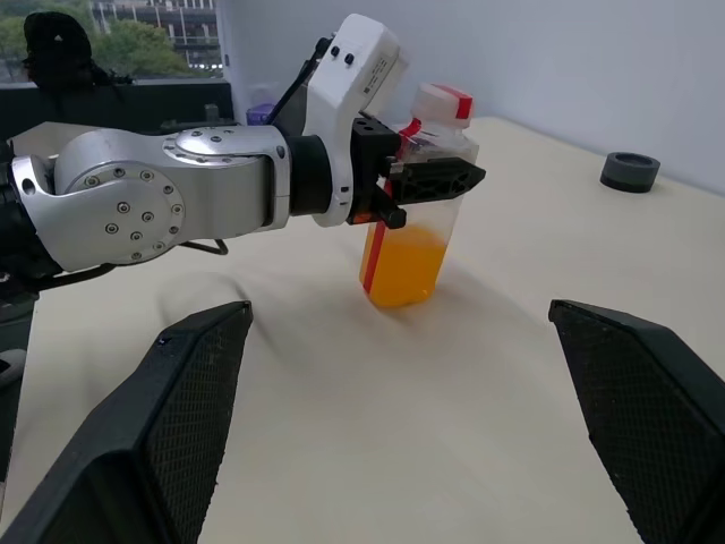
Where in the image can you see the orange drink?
(403,268)

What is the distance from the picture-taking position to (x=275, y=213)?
0.264 m

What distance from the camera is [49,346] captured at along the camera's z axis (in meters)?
0.329

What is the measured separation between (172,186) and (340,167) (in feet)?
0.310

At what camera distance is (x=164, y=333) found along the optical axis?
0.078 meters

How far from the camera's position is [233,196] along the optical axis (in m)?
0.246

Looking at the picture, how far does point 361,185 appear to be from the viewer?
0.913 feet

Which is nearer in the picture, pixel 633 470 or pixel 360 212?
pixel 633 470

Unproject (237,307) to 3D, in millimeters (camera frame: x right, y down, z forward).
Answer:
(-26, 7, 96)

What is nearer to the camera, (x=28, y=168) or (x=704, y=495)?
(x=704, y=495)

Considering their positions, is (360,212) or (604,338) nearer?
(604,338)

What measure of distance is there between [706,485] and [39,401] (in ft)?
1.140

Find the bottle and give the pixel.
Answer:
(417, 215)

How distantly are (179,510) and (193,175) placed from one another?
194 millimetres

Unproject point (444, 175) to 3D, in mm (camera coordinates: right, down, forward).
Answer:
(55, -65, 291)

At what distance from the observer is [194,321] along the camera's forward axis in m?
0.083

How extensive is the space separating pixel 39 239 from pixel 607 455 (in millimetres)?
244

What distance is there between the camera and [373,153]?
273 millimetres

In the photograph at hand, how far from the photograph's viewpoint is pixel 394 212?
11.35 inches
